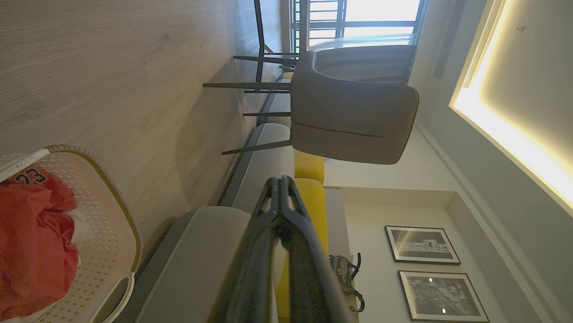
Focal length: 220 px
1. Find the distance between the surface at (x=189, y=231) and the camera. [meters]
0.67
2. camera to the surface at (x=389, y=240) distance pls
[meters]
2.64
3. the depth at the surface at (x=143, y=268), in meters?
0.64
